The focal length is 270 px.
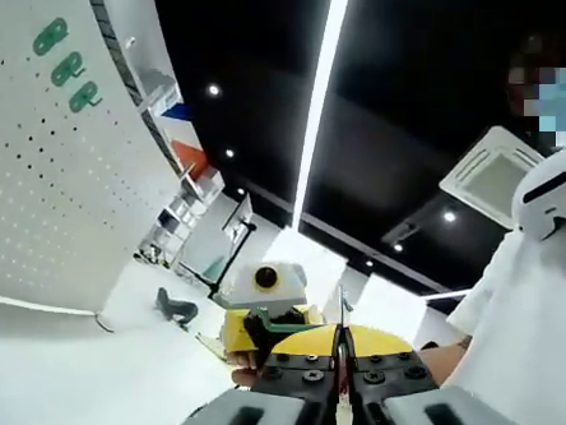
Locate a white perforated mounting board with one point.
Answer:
[12, 167]

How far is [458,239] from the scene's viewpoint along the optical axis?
3405 millimetres

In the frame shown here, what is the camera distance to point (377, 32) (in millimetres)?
1755

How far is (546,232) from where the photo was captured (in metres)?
0.20

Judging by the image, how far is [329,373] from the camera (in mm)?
70

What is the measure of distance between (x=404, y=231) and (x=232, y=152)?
3.35 metres

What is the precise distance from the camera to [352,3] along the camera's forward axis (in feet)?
5.38

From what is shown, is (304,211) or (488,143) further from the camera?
(304,211)

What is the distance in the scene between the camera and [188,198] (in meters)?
4.76

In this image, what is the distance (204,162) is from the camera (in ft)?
16.90

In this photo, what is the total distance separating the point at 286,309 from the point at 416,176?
3.15 m

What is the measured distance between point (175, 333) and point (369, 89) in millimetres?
2501

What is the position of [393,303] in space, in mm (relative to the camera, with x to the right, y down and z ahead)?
(2360, 2046, 5378)

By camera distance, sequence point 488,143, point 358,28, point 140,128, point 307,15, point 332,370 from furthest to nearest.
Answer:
point 307,15 > point 358,28 > point 488,143 > point 140,128 > point 332,370

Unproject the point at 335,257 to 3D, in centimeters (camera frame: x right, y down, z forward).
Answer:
(116.4, 100.5, 590.6)

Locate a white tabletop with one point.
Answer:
(50,397)

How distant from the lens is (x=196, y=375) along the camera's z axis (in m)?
0.55

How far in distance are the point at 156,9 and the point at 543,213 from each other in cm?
352.7

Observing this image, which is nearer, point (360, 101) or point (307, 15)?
point (307, 15)
